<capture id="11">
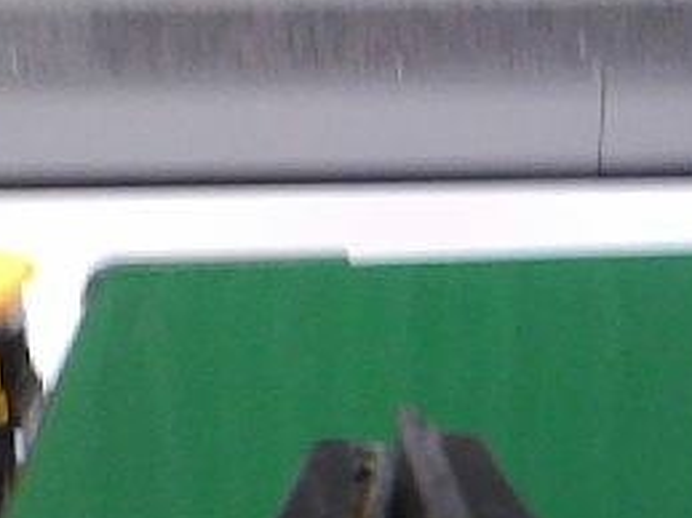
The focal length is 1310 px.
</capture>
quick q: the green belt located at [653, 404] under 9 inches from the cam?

No.

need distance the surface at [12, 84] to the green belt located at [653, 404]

14 inches.

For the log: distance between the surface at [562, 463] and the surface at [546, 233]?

10 inches.

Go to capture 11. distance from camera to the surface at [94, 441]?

13 inches.

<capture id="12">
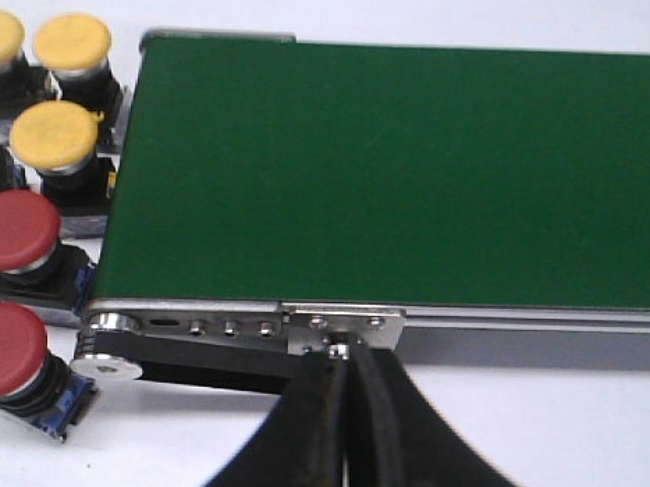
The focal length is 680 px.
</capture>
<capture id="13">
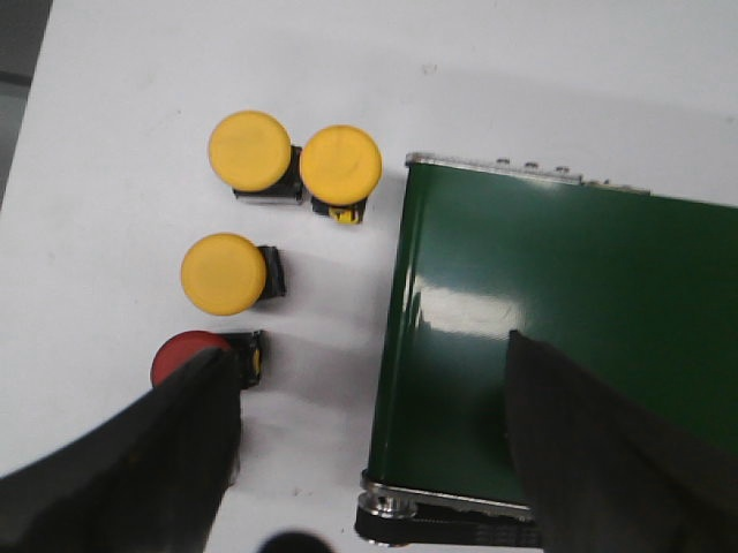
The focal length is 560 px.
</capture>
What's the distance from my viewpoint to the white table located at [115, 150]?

13 inches.

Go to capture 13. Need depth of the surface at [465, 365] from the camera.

10 inches.

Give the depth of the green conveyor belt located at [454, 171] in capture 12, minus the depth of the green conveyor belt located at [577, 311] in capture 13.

2 inches.

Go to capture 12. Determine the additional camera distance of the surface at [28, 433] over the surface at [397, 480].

10 inches.

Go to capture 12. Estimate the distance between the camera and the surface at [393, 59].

14 inches.

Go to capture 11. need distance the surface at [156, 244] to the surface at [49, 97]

3 inches.

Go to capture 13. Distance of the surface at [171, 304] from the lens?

13 inches.

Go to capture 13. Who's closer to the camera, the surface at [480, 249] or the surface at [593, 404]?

The surface at [593, 404].

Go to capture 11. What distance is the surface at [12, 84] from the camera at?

23 inches.

